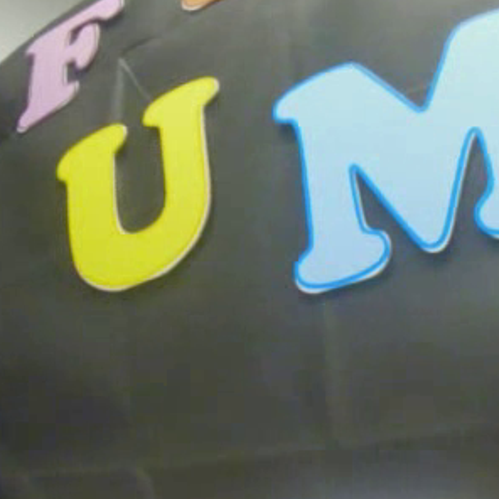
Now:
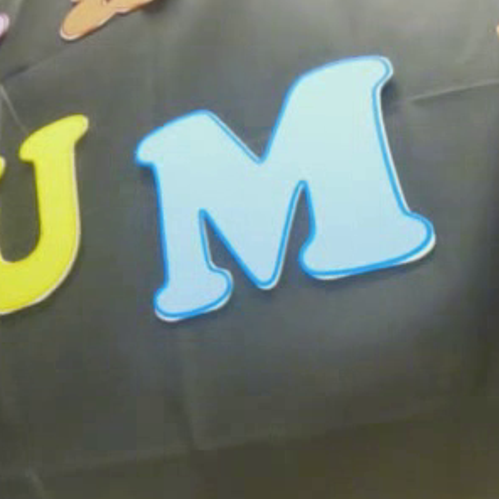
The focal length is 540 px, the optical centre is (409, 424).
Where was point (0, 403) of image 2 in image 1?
[111, 387]
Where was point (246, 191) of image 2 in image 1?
[407, 142]
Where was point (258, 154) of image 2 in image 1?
[419, 103]
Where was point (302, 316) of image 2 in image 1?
[476, 285]
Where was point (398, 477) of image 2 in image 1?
out of view
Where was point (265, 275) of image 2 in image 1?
[432, 236]
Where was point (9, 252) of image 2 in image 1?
[130, 221]
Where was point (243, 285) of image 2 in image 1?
[405, 248]
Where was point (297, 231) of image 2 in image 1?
[471, 185]
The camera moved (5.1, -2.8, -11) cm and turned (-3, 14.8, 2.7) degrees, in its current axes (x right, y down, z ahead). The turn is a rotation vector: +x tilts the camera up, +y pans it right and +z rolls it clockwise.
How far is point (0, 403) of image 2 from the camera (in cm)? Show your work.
Match in image 1: (111, 387)
Lens distortion: too large to triangulate
Depth by eye ≈ 60.0 cm
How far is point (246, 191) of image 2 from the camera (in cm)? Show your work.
Match in image 1: (407, 142)
Lens distortion: too large to triangulate
Depth by eye ≈ 51.8 cm
